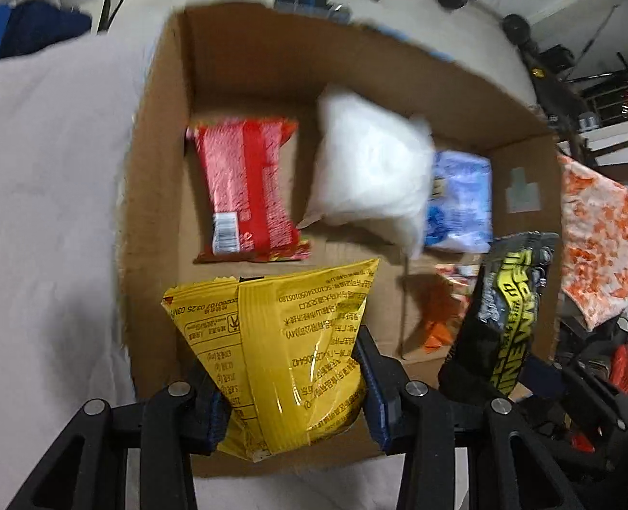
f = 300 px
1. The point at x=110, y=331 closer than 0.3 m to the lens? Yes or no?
Yes.
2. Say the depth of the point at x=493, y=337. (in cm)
13.3 cm.
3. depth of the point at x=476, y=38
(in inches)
55.2 in.
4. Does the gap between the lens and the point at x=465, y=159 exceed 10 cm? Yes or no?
Yes.
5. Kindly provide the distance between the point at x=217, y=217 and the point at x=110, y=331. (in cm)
13.6 cm.
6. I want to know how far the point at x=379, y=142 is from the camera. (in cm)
21.8 cm.
